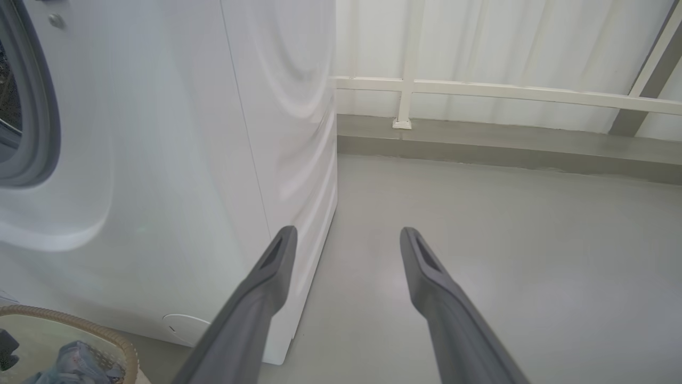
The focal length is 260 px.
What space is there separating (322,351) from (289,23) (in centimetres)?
46.3

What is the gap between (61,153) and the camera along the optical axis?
0.232 m

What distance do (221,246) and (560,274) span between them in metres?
0.688

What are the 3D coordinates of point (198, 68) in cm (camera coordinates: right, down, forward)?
(-9.0, -9.0, 16.1)

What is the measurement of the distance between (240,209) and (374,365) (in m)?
0.339

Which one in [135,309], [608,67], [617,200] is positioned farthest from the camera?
[608,67]

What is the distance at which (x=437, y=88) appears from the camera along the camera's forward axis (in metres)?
0.967

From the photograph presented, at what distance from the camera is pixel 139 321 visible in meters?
0.375

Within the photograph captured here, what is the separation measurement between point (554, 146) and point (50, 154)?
127.9cm

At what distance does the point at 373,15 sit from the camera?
0.895m

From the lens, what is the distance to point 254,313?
0.071m

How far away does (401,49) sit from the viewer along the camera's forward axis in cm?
93.9

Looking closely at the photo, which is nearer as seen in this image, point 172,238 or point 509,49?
point 172,238

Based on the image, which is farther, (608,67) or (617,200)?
(608,67)

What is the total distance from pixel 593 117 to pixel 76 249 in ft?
5.160

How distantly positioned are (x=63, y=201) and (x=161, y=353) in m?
0.275

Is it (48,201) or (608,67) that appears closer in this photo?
(48,201)

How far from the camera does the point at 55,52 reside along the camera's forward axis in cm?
17.3

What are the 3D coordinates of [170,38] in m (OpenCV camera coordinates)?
(-0.096, -0.096, 0.141)

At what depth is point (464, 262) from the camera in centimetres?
59.7

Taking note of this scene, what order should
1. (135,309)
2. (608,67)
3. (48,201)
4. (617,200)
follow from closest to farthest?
(48,201) → (135,309) → (617,200) → (608,67)

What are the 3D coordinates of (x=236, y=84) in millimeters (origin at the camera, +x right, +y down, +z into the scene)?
(-83, -100, 202)

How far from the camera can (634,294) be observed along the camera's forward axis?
52.7 centimetres
